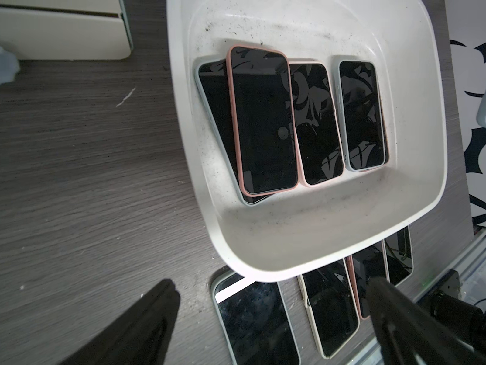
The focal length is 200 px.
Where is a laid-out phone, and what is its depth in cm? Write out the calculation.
Pixel: (250, 306)
Opposite edges: (223, 330), (285, 311)
Apparent size = √((285 − 223)² + (330 − 311)²) = 65 px
Real size ≈ 7.5 cm
Depth = focal length × real size / apparent size = 200 × 7.5 / 65 = 23.1 cm
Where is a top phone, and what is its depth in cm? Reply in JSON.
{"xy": [361, 122], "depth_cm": 30.3}
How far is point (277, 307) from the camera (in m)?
0.24
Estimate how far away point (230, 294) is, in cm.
21.9
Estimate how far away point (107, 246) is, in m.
0.18
